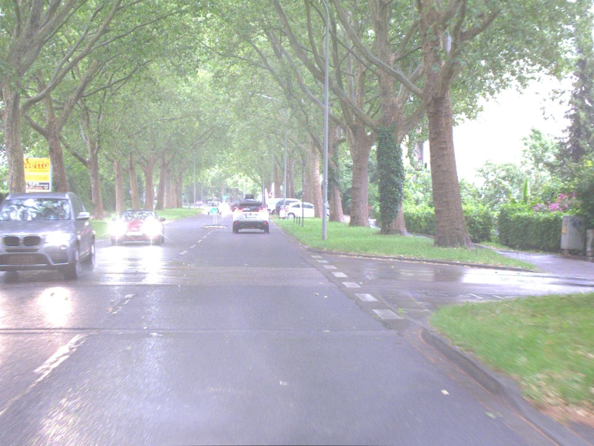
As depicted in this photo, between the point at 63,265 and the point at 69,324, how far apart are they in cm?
924

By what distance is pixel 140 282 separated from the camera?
22068mm

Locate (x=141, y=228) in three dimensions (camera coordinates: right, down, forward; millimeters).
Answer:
(-5410, 196, 44188)

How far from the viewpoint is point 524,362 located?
10.3m

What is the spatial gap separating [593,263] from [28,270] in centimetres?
1724

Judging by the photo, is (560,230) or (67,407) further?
(560,230)

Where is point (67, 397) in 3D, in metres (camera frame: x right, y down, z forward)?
(-1.73, 1.30, 9.55)

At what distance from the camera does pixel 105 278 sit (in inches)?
907

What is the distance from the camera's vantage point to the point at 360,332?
14890 millimetres

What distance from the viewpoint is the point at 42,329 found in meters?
14.3

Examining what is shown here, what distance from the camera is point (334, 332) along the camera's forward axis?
48.1 ft

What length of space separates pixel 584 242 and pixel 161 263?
15934 millimetres

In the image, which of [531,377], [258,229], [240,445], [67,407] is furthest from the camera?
[258,229]

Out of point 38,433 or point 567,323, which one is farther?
point 567,323

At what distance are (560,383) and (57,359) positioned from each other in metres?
4.80

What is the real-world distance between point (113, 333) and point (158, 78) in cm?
6108

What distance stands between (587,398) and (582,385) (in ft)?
0.74

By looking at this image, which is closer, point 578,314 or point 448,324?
point 448,324

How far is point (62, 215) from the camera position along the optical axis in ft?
78.8

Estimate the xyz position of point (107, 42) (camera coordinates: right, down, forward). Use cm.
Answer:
(-879, -827, 5874)

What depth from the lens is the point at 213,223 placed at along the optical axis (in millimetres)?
73759

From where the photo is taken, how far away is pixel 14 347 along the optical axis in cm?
1261

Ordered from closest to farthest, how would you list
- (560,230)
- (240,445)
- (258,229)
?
(240,445), (560,230), (258,229)
